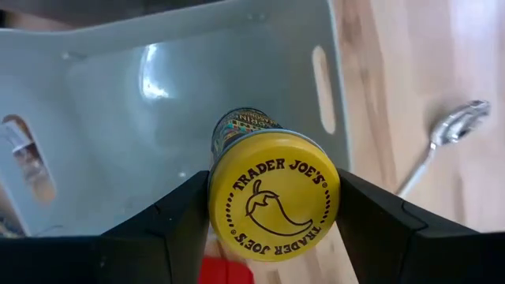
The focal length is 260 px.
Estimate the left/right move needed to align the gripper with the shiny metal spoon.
Best guess: 20.5 centimeters right.
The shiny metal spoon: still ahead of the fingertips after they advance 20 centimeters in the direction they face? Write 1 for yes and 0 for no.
0
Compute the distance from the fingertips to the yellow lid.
I'd put it at 2.1 centimeters.
